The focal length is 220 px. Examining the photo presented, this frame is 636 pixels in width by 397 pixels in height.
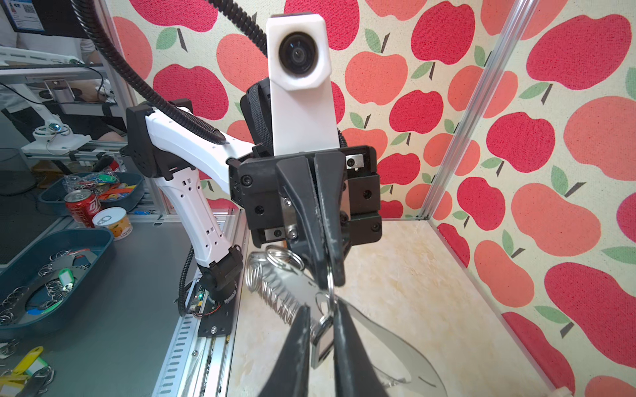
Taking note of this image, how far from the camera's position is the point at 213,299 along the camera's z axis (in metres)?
0.54

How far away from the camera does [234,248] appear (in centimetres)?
52.9

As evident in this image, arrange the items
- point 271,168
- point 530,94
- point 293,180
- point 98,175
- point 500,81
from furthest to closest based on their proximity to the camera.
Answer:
point 98,175 > point 500,81 > point 530,94 > point 271,168 > point 293,180

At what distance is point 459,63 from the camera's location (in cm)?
66.9

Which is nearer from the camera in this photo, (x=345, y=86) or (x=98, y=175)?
(x=345, y=86)

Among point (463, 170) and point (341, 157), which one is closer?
point (341, 157)

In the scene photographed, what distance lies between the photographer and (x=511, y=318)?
62.9 cm

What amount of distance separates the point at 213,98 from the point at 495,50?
83.3 centimetres

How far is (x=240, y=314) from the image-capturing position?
0.55 metres

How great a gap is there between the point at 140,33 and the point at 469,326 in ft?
3.56

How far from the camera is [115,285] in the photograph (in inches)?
22.22

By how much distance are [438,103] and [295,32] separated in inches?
29.28

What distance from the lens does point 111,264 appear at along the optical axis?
0.61m

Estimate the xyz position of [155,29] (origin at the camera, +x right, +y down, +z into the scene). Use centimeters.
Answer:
(-39.8, -36.0, 53.3)

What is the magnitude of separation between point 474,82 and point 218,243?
859 mm

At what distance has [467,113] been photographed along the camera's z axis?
0.75m

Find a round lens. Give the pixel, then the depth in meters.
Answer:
[298,55], 0.129 meters

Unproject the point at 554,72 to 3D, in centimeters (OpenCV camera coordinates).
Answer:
(57.5, -27.0, 54.7)
